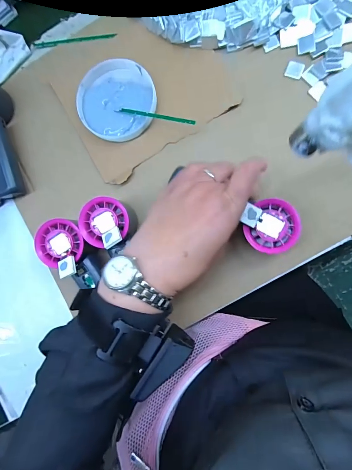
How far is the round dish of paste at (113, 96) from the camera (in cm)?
37.4
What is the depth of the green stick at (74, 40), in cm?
39.2
